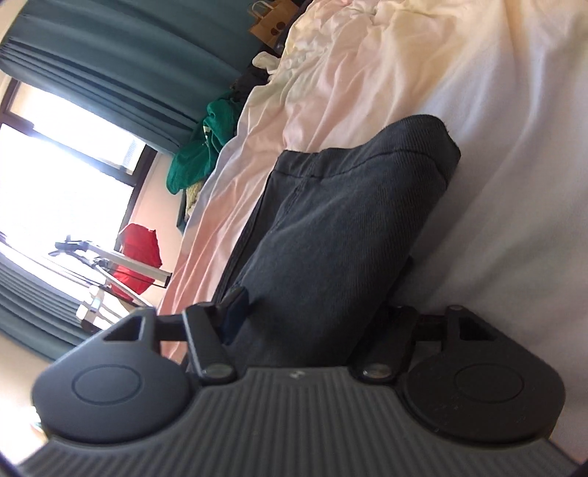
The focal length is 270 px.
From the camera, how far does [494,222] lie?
10.0 centimetres

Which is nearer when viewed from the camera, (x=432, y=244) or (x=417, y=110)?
(x=432, y=244)

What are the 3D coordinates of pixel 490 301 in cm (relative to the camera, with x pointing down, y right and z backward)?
(2.9, 7.7, -8.9)

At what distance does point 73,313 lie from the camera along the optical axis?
1.403 meters

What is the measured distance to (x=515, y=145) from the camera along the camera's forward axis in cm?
10.2

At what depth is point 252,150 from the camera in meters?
0.410

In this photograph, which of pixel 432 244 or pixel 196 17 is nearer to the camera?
pixel 432 244

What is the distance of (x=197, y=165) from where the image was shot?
135.7 centimetres

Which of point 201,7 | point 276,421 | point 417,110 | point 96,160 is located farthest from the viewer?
point 96,160

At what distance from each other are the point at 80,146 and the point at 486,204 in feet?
6.963

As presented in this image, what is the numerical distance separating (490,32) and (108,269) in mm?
1534

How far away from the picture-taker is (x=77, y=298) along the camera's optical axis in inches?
54.72

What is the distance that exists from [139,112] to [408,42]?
1.607m

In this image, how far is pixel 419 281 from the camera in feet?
0.395

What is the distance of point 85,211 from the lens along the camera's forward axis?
1.538 meters

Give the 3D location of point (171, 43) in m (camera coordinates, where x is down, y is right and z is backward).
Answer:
(-1.134, -0.782, -1.237)

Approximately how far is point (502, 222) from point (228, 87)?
5.655ft

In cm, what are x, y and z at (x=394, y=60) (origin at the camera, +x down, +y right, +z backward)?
(-15.7, 8.7, -20.7)

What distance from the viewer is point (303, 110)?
13.61 inches

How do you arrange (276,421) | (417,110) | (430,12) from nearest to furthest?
(276,421) → (417,110) → (430,12)

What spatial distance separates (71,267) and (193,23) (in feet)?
6.572

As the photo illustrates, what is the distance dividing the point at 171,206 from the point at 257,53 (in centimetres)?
116.1

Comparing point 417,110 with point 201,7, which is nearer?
point 417,110
